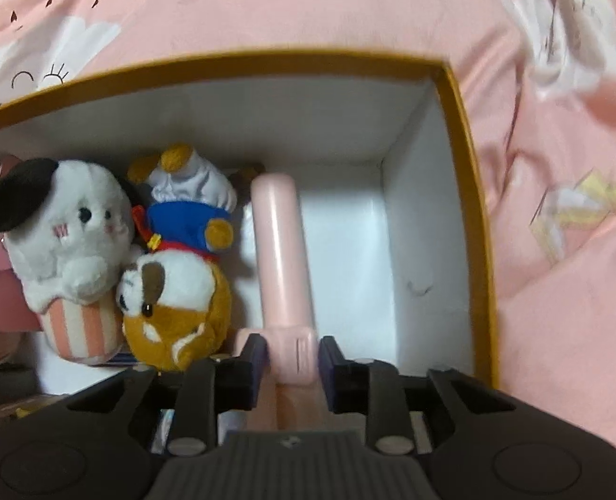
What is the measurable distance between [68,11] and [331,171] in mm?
349

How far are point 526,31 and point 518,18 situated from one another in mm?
22

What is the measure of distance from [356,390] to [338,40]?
214 millimetres

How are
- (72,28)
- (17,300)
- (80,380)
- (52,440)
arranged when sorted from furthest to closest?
(72,28), (80,380), (17,300), (52,440)

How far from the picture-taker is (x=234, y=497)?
4.3 cm

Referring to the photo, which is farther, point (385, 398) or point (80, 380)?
point (80, 380)

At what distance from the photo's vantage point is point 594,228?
0.18m

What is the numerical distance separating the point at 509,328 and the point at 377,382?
139 millimetres

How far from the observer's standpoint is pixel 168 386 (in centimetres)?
7.7

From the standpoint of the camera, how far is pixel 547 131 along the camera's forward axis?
0.667ft

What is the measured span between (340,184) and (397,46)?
0.11 metres

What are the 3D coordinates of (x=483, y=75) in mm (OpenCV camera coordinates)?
(133, -132, 220)

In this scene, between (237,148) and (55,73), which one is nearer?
(237,148)

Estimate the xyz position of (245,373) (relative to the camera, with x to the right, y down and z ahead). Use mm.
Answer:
(-17, 34, 91)

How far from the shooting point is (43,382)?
8.26 inches

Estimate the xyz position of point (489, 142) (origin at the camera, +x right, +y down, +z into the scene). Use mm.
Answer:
(122, -73, 207)

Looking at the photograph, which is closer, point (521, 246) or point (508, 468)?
point (508, 468)

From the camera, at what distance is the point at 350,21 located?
0.687 feet

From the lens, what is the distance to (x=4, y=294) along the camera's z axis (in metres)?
0.17

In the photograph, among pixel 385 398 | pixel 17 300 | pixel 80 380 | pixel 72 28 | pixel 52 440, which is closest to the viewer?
pixel 52 440

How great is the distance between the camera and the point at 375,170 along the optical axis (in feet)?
0.68

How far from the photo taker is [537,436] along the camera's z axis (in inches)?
2.06

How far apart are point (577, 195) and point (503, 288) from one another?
8.7 cm
